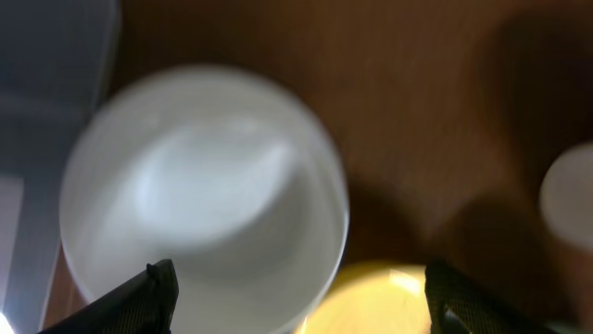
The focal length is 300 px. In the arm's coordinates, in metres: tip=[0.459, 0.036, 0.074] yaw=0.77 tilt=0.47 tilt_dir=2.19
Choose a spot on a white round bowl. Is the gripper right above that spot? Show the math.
White round bowl: pixel (205, 186)
Where the gripper would land: (283, 230)
Offset right in the picture ≈ -0.046 m
Offset up in the picture ≈ 0.025 m
Picture right, in the arm's axes = (cos(yaw), sin(yaw)) = (cos(0.77), sin(0.77)) = (0.718, 0.696)
Picture up, in the arm's axes = (-sin(yaw), cos(yaw)) = (-0.696, 0.718)
Move = offset right · picture right + offset up · picture up = -0.046 · (0.718, 0.696) + 0.025 · (-0.696, 0.718) = (-0.050, -0.014) m
New position = tip + move = (0.459, 0.036) + (-0.050, -0.014) = (0.409, 0.022) m
Length of the move = √((-0.050)² + (-0.014)²) = 0.052 m
Lined up (within 0.02 m)? 0.052 ≥ 0.02, so no
